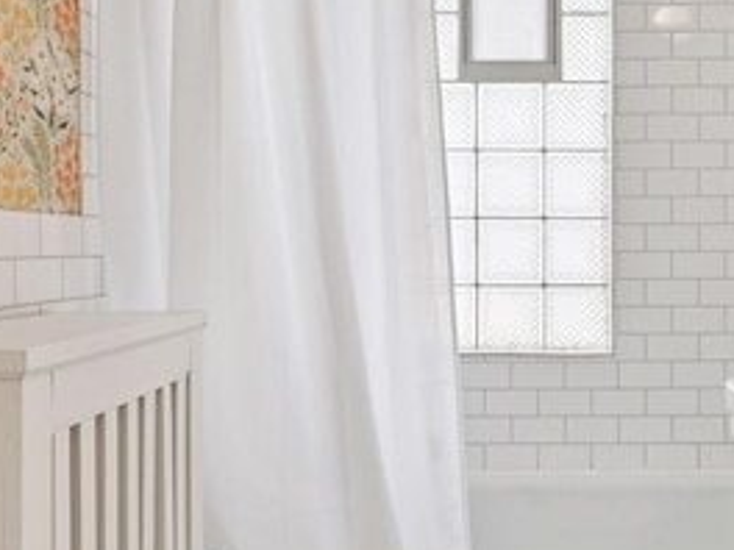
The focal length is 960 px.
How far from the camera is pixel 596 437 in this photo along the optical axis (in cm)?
302

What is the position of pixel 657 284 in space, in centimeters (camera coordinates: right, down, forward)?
(93, 3, 299)

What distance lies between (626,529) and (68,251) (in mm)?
1781

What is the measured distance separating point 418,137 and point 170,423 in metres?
0.81

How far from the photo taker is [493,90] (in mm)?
3126

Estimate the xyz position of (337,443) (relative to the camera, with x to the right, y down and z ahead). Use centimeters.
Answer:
(-5, 34, 197)

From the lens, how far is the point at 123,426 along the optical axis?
1.29 metres

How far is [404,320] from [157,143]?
64 centimetres

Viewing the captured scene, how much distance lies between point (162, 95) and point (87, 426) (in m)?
1.04

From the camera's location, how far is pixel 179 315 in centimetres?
155

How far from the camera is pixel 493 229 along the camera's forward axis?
313 cm

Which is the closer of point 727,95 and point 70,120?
point 70,120

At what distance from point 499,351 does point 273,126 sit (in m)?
1.39

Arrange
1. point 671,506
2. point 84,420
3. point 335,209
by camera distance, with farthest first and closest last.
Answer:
1. point 671,506
2. point 335,209
3. point 84,420

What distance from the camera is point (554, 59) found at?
3.07 metres

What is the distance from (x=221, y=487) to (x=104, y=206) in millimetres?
625

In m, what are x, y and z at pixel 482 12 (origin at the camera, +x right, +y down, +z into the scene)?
(0.39, -0.87, 3.13)

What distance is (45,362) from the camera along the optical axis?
1.04 metres

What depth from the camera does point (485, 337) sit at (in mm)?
3129

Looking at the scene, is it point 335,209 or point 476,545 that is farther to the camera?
point 476,545

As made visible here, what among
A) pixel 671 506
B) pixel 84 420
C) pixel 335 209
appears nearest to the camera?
pixel 84 420

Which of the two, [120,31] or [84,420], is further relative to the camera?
[120,31]

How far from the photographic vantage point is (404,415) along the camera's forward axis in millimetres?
1979
